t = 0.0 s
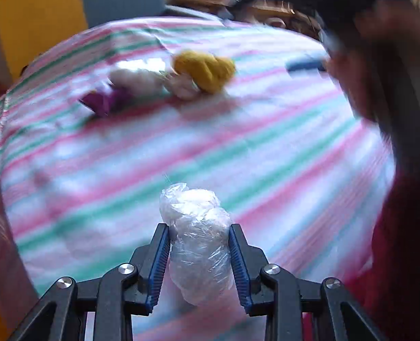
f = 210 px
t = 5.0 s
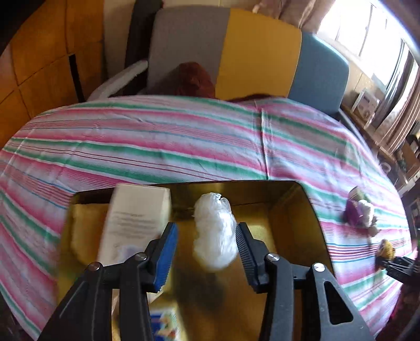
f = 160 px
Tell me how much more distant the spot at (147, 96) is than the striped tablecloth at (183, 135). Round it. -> around 6 cm
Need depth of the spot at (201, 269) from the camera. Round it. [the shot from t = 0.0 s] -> around 9 cm
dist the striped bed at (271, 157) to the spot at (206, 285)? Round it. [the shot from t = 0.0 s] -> around 15 cm
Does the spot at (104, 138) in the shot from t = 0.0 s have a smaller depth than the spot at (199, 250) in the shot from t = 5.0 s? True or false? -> false
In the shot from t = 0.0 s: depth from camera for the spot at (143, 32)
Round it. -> around 36 cm
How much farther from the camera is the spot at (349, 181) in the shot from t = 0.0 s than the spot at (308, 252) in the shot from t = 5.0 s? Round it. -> 4 cm
